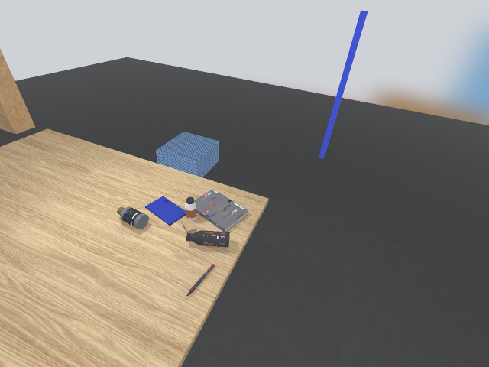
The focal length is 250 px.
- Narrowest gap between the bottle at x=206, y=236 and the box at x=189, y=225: 23 mm
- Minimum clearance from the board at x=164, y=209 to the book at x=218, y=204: 31 mm
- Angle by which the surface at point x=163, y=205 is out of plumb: 88°
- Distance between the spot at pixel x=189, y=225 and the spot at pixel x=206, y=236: 116 mm
